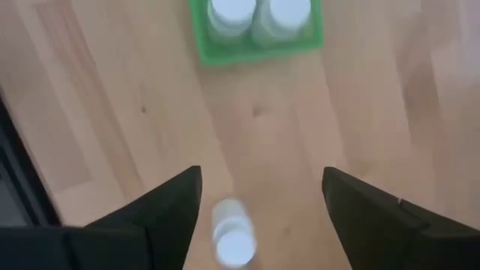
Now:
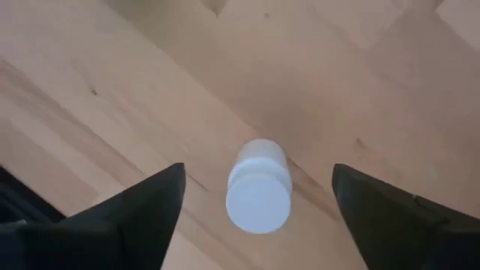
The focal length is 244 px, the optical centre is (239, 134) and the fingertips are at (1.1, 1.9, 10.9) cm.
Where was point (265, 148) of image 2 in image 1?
[238, 208]
